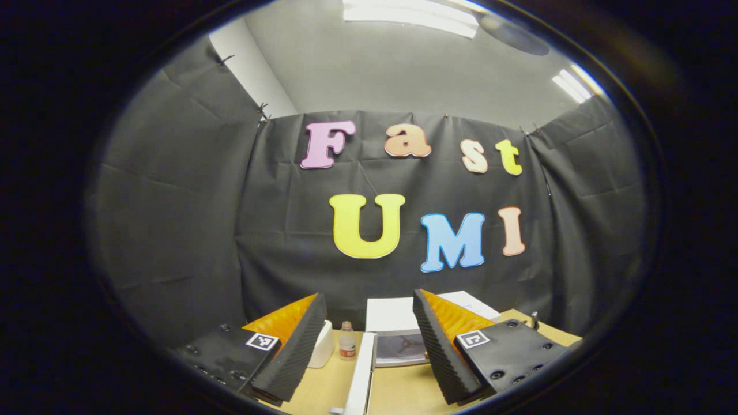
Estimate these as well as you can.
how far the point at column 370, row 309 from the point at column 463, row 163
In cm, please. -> 93.6
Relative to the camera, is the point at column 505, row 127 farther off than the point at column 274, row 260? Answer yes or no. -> yes
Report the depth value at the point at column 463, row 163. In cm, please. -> 90.9
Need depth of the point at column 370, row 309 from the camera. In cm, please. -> 55.8
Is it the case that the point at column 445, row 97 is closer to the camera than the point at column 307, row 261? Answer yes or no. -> no
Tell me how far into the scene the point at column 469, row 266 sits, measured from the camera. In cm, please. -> 77.6
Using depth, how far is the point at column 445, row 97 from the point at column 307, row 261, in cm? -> 258.6
